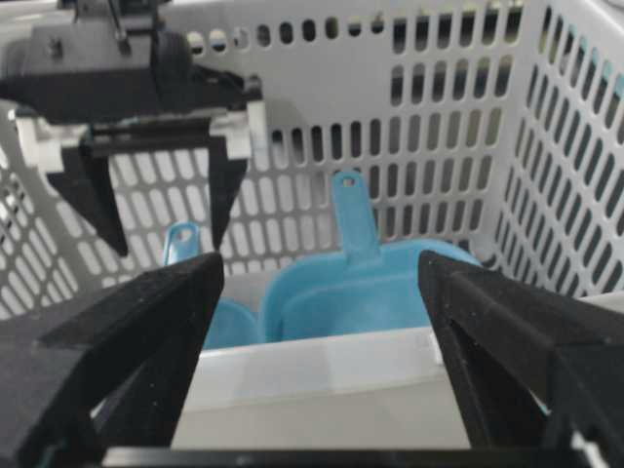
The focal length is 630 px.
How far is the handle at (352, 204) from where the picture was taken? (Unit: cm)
Maybe 44 cm.
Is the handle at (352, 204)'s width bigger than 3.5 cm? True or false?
False.
